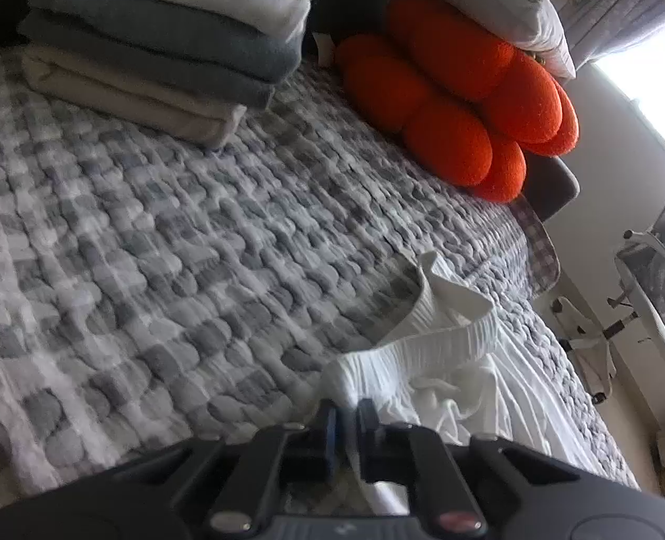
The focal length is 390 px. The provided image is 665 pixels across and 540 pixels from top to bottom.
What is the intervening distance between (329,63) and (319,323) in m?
0.492

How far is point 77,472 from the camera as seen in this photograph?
10.1cm

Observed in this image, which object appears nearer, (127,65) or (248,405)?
(248,405)

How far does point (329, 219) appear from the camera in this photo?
0.315 metres

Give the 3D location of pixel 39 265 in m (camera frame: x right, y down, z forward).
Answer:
(-0.141, -0.007, 0.150)

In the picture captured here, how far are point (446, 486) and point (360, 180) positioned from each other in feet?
1.034

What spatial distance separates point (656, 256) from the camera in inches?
51.45

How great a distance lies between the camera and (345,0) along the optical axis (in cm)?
54.1

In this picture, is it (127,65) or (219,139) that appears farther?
(219,139)

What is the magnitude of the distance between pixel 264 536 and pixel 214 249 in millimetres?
191

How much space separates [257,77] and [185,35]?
0.062 m

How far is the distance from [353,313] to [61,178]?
20.6cm

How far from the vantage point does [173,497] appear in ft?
0.201

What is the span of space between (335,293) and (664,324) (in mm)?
1869

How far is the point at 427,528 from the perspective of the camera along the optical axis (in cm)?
5.6

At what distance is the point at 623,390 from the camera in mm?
1824

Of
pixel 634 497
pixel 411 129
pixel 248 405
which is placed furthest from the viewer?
pixel 411 129

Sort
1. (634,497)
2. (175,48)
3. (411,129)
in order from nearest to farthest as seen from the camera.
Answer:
(634,497) → (175,48) → (411,129)

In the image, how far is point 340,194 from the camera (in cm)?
33.7

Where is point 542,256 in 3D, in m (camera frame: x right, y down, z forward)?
(0.423, -0.037, 0.713)

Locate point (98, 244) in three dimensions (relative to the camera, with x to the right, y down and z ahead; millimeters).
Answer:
(-123, -16, 180)

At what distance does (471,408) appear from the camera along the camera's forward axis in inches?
7.59
